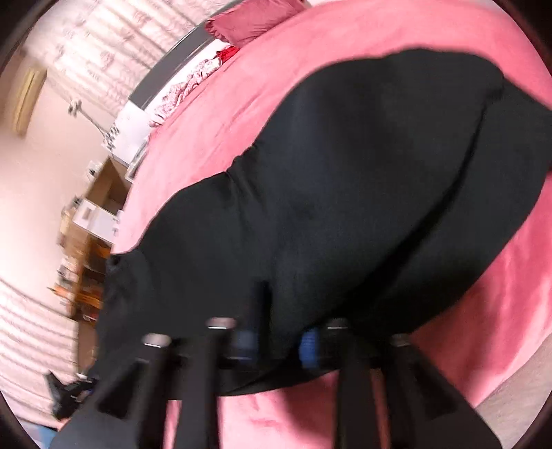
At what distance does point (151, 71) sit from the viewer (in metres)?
1.129

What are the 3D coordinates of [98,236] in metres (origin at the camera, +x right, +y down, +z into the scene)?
(-1.341, 0.018, 1.194)

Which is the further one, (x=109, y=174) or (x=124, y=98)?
(x=109, y=174)

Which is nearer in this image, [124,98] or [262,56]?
[262,56]

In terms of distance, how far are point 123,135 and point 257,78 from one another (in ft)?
5.935

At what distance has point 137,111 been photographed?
1.332 m

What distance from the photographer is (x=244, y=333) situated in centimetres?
7.7

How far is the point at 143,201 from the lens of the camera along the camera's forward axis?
46.9 cm

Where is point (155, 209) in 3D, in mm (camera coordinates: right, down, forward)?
(-238, -49, 372)

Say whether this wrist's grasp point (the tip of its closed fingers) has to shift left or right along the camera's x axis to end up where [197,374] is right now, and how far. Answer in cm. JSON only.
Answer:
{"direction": "left", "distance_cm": 2.5}

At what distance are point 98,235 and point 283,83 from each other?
165.1 cm

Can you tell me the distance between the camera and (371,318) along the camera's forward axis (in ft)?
0.305

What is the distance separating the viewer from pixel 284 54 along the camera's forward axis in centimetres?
39.2

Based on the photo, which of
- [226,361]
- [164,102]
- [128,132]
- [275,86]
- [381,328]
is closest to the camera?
[226,361]

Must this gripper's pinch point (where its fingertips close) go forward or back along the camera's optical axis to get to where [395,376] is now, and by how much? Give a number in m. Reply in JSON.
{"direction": "back", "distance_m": 0.079}

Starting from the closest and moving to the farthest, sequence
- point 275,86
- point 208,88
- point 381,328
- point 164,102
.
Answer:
1. point 381,328
2. point 275,86
3. point 208,88
4. point 164,102

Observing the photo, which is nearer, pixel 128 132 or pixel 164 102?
pixel 164 102

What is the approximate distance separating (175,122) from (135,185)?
1.073ft

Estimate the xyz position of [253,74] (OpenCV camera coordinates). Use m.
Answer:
(-0.056, -0.408, 0.429)

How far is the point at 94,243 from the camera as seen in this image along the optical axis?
3.687 feet

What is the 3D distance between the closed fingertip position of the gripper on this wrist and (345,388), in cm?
8.5

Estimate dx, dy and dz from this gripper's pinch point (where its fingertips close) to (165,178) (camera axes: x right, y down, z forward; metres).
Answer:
(-0.245, -0.160, 0.286)

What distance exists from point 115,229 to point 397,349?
1.827 meters

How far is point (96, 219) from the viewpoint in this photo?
48.53 inches

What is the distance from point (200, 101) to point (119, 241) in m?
0.569

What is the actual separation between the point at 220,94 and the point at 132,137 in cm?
159.3

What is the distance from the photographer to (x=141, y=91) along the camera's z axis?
1.220 m
